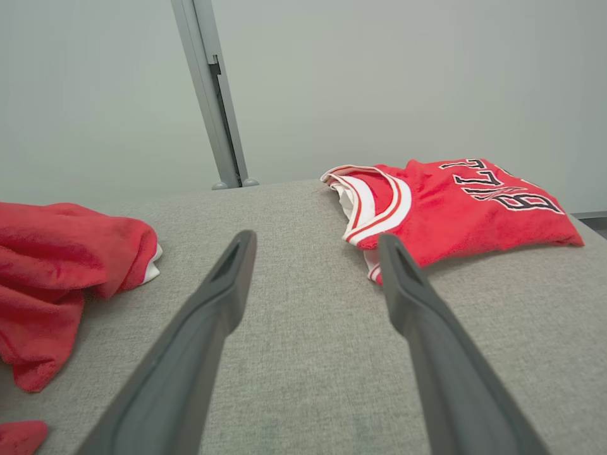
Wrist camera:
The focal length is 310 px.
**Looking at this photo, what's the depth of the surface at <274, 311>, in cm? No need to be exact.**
22 cm.

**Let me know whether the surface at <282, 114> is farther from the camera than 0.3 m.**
yes

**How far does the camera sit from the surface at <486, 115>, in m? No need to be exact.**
Roughly 0.62 m.

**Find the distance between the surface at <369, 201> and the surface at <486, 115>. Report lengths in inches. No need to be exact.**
~20 in

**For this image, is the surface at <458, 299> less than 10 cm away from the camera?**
no

